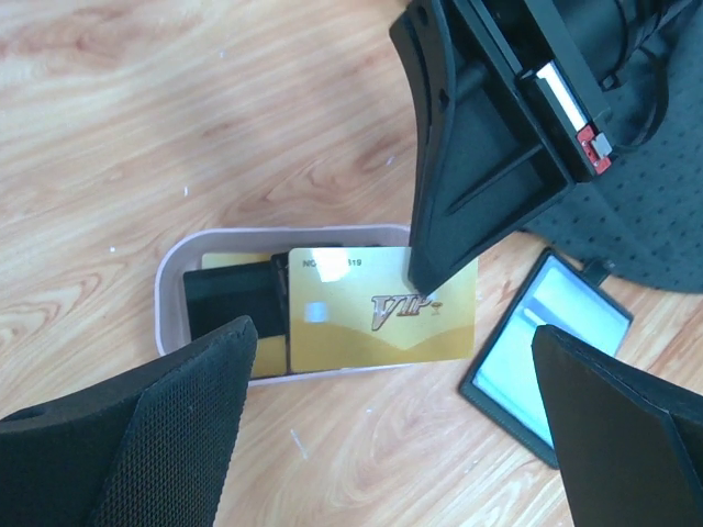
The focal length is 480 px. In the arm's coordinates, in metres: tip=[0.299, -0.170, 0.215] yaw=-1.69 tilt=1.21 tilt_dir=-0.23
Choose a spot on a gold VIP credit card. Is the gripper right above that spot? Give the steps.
Gold VIP credit card: at (366, 324)
Spot straight below the gripper: (354, 355)
Gap right in the picture ≈ 0.003 m
Gap up in the picture ≈ 0.014 m
Picture right, in the arm's axes = (cos(yaw), sin(yaw)) = (cos(-1.69), sin(-1.69)) = (-0.119, -0.993)
Picture up, in the arm's axes = (-sin(yaw), cos(yaw)) = (0.993, -0.119)
Move = gap right × picture right + gap up × picture up = 0.003 × (-0.119, -0.993) + 0.014 × (0.993, -0.119) = (0.014, -0.005) m
New position = tip + move = (0.299, -0.170) + (0.014, -0.005) = (0.313, -0.175) m
Length of the move = √(0.014² + (-0.005)²) = 0.015 m
Lined up (within 0.02 m)? 0.015 < 0.02, so yes
